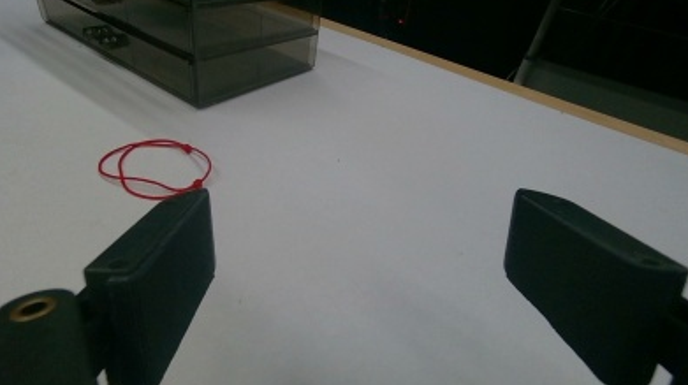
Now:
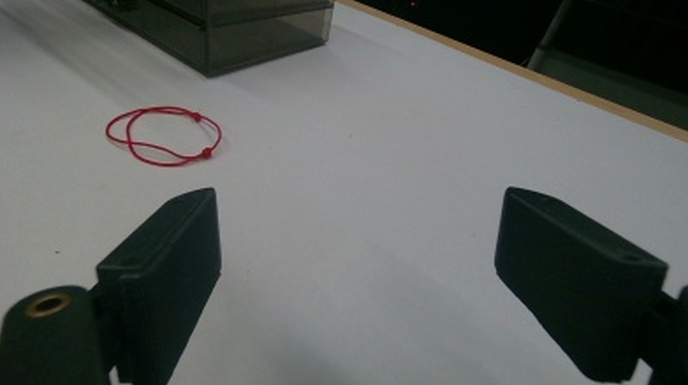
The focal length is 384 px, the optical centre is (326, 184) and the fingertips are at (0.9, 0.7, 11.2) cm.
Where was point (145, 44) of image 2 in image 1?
[136, 79]
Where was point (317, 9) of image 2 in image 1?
[303, 37]
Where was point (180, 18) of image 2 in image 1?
[169, 53]
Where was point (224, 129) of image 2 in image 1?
[214, 159]
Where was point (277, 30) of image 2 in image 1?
[264, 58]
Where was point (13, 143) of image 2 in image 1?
[8, 183]
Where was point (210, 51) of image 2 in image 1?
[199, 84]
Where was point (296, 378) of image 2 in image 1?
out of view
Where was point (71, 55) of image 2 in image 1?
[64, 93]
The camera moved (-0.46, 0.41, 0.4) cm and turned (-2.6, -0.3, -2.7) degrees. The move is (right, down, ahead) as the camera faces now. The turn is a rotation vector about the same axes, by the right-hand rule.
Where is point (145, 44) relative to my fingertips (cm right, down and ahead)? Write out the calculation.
In image 1: (136, 79)
Lens distortion: small
Without the rotation = (136, 79) rotated by (2.6, 0.3, 2.7) degrees = (141, 51)
Disparity in y = 51 − 44 = 7 px, too small to triangulate
Depth ≈ 29.0 cm
Right of the camera ≈ -13.8 cm
Down from the camera ≈ -10.7 cm
From the fingertips = (right, down, depth) − fingertips = (-13.8, -10.7, 29.0) − (0.9, 0.7, 11.2) = (-14.7, -11.4, 17.8) cm
Would closing now pinch that exact spot? no
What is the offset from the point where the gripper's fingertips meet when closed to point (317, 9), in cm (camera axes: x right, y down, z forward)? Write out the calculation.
In image 1: (303, 37)
Lens distortion: small
Without the rotation = (303, 37) rotated by (2.6, 0.3, 2.7) degrees = (312, 16)
Disparity in y = 16 − 9 = 7 px, too small to triangulate
Depth ≈ 31.7 cm
Right of the camera = (x − centre x) × depth / focal length = (317 − 326) × 31.7 / 384 = -0.7 cm
Down from the camera = (y − centre y) × depth / focal length = (9 − 184) × 31.7 / 384 = -14.4 cm
From the fingertips = (right, down, depth) − fingertips = (-0.7, -14.4, 31.7) − (0.9, 0.7, 11.2) = (-1.6, -15.1, 20.5) cm
Would closing now pinch that exact spot? no
